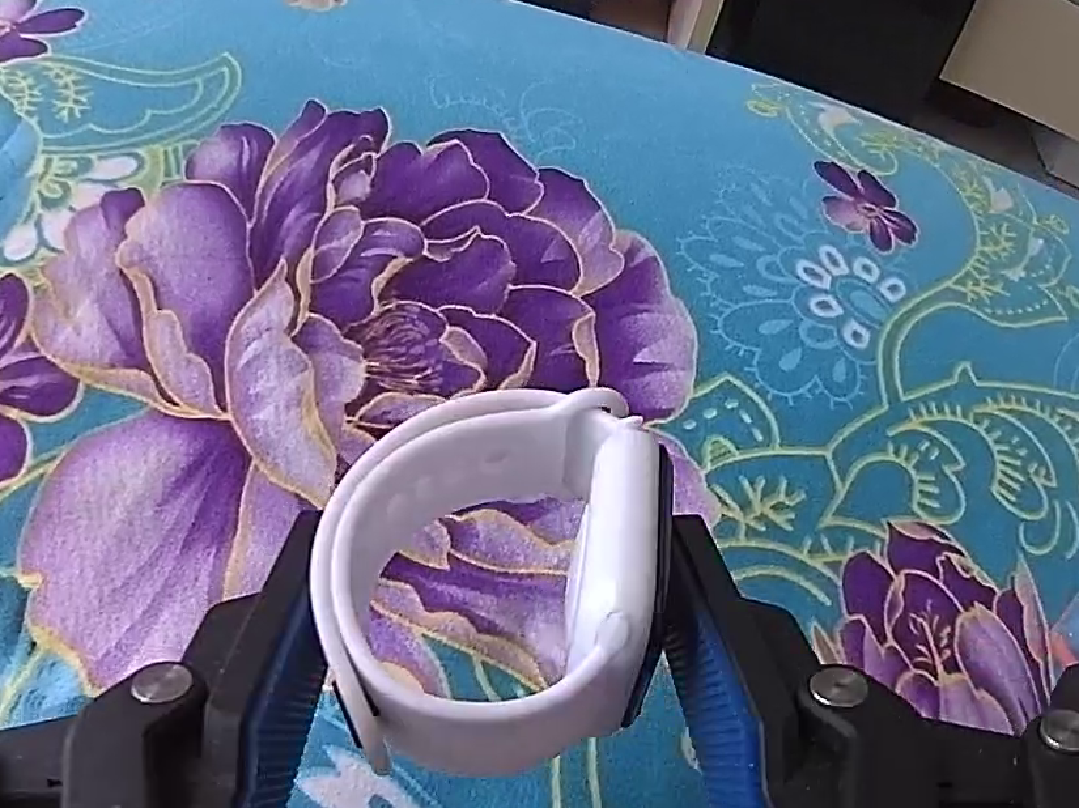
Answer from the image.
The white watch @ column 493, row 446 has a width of 45mm.
